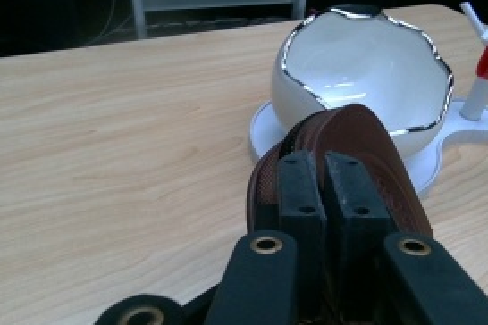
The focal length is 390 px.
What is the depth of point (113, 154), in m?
0.324
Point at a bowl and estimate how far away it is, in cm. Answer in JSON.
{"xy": [356, 58], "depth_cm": 33.6}
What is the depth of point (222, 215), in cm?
28.4
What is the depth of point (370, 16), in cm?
28.8
